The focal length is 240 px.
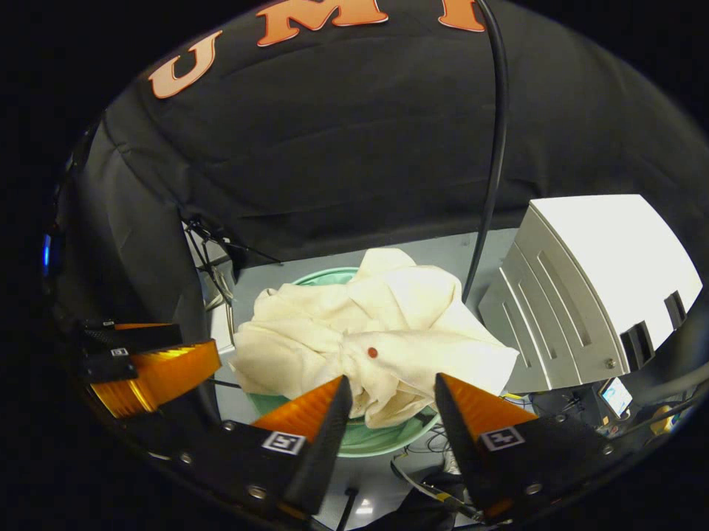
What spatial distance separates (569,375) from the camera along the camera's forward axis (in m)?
0.301

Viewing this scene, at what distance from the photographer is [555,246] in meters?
0.337

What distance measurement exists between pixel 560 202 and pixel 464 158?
0.476 metres

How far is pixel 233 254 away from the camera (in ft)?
3.781

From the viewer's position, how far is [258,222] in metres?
0.966

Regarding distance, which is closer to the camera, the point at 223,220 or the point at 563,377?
the point at 563,377

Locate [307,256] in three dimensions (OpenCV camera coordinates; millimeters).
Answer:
(-242, -54, 1194)

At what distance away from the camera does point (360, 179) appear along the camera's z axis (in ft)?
2.685

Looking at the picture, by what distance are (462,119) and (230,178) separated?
33.87 inches

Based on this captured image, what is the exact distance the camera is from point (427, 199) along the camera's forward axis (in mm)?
906

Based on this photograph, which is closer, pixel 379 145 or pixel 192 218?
pixel 379 145

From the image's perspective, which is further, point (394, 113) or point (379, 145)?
point (379, 145)

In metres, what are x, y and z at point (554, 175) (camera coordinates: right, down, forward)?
(0.899, -0.496, 0.715)

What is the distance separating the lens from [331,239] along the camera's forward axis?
43.23 inches

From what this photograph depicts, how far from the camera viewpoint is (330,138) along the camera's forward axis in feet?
2.178

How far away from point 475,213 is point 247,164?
3.283ft

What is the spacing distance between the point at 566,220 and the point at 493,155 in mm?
224

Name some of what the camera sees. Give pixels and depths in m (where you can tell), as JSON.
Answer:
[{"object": "black cable", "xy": [497, 162]}, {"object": "white ribbed plastic appliance", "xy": [591, 287]}, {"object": "hamper", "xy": [385, 435]}, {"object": "grey floor", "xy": [259, 276], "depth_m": 1.215}, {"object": "small dark red button", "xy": [373, 352]}]
